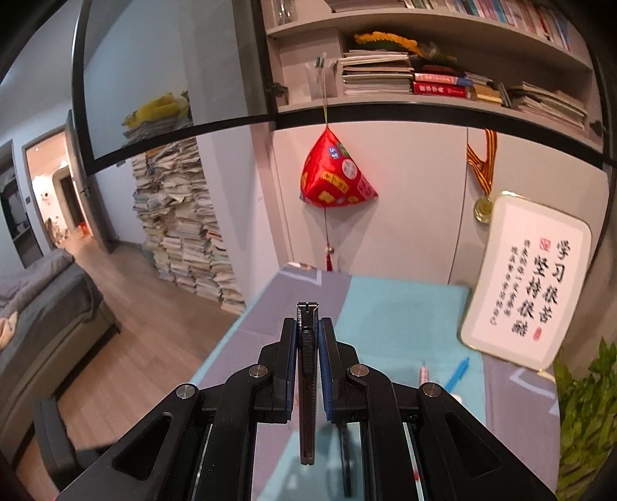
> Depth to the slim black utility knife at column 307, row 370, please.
It's roughly 11 cm from the lens.
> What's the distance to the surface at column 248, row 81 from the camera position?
48 cm from the camera.
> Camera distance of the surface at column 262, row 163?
Roughly 62 cm from the viewpoint.
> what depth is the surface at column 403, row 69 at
Maybe 40 cm.
